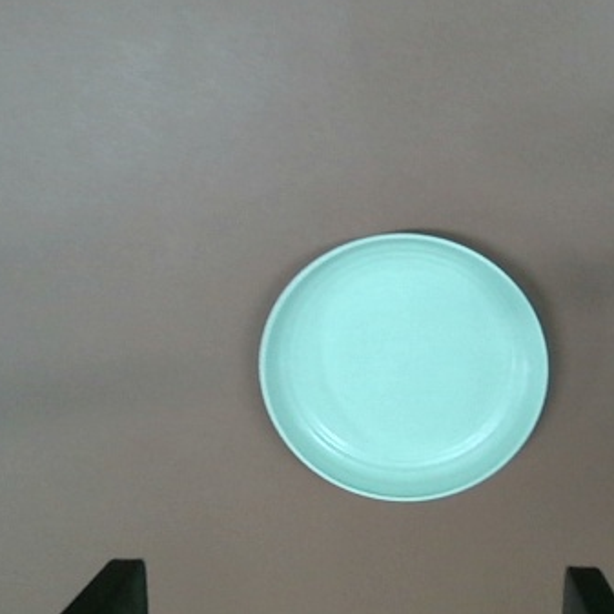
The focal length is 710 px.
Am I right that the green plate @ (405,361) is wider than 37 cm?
nope
